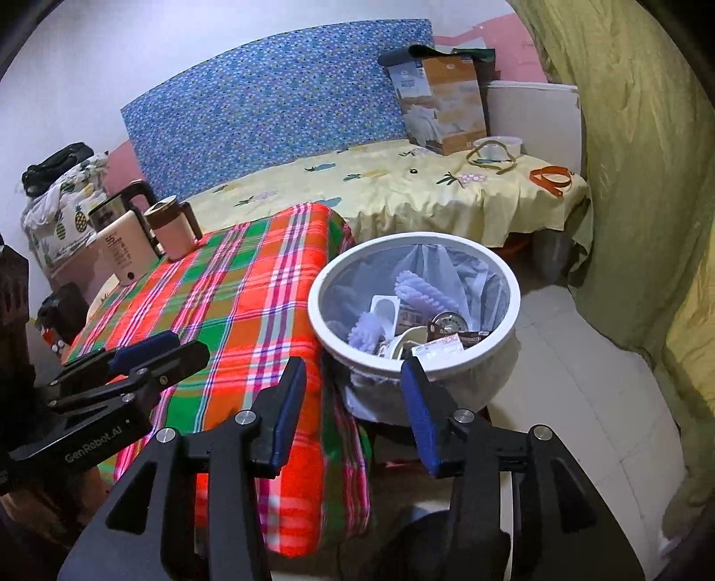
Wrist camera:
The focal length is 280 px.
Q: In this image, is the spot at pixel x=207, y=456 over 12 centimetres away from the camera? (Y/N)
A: N
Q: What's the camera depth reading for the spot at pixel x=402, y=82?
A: about 100.2 centimetres
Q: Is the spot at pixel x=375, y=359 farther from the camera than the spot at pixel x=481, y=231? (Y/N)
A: N
